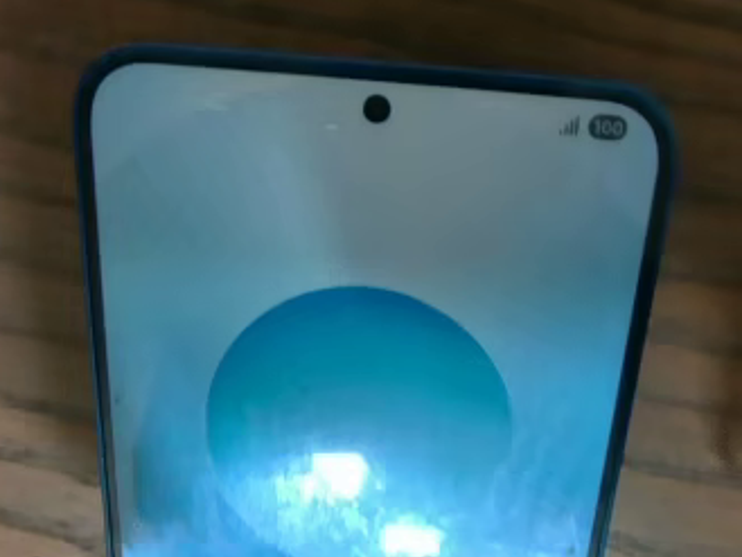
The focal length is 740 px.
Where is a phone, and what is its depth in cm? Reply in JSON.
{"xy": [373, 226], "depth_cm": 9.4}
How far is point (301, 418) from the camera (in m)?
0.103
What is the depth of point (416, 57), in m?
0.096
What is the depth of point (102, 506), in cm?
11.8
